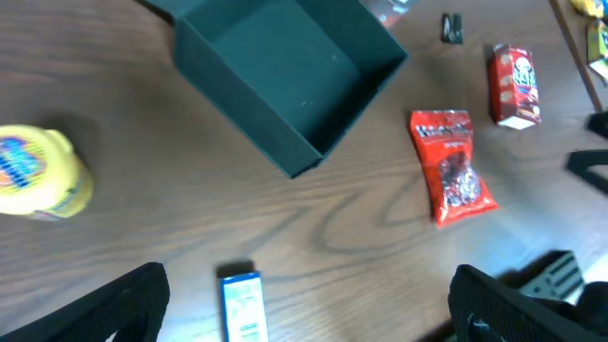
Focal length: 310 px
Q1. What is the direct line distance between point (428, 224) and the yellow round plastic tub at pixel (39, 176)?
A1. 16.7 inches

Q2. Guess how far the yellow round plastic tub at pixel (39, 176) is from the lens.
A2. 7.6 inches

Q3. Estimate how far from the lens point (458, 251) is.
A3. 17.5 inches

Q4. I want to know how far point (355, 316) is from the camera.
A4. 14.0 inches

Q5. What's the length of the vector from point (355, 316) to point (511, 253)?
A5. 12.1 inches

Q6. Camera distance of point (511, 253)?
A6. 19.3 inches

Q7. between point (428, 224) and point (92, 120) which is further from camera
A7. point (428, 224)

